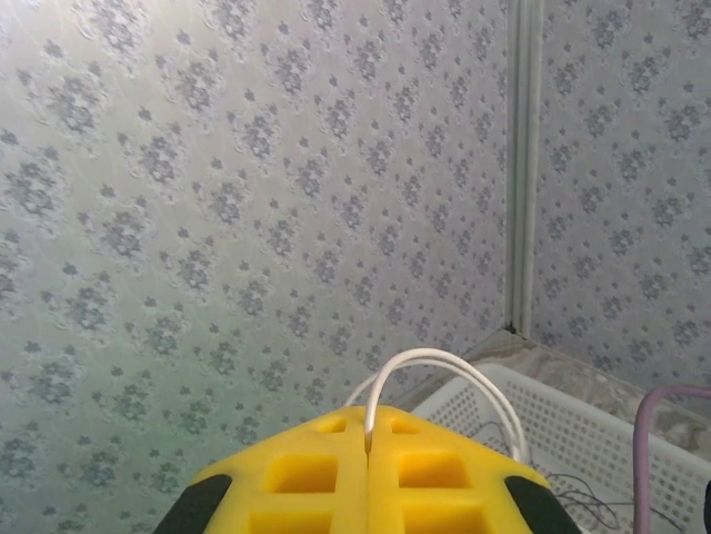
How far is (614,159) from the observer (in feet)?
2.254

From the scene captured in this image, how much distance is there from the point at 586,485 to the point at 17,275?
0.710 m

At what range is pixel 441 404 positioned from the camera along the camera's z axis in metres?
0.622

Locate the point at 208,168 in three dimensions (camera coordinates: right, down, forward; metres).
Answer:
(-0.172, -0.112, 0.491)

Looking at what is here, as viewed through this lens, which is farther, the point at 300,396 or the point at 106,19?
the point at 300,396

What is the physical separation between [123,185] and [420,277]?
1.561 ft

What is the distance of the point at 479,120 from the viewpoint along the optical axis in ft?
2.409

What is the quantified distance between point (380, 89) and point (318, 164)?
0.459 ft

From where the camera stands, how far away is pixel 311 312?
24.96 inches

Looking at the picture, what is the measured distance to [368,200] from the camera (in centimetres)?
64.0

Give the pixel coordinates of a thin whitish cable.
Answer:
[428, 354]

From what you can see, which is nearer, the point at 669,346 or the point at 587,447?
the point at 587,447

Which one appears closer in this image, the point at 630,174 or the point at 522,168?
the point at 630,174

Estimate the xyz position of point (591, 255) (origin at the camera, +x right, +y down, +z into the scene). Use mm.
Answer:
(413, -22, 776)

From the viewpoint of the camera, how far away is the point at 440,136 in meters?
0.692

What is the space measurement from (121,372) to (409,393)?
48.9cm

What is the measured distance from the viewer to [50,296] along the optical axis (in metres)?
0.432

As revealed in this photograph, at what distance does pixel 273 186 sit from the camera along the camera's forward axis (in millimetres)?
545
